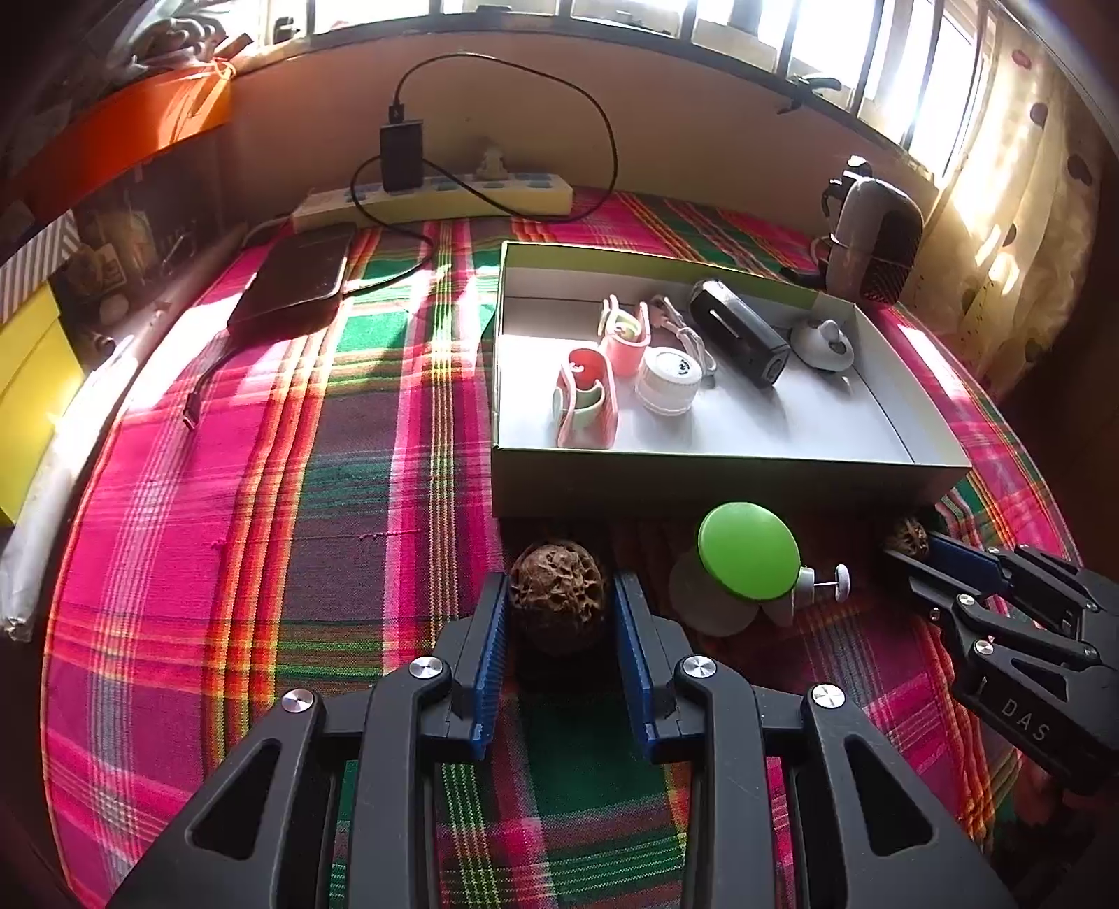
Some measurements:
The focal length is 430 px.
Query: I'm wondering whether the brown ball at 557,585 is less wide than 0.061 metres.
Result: yep
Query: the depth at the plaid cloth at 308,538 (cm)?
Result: 13.2 centimetres
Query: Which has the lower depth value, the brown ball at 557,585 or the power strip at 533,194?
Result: the brown ball
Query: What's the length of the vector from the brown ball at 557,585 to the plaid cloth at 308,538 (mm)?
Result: 90 millimetres
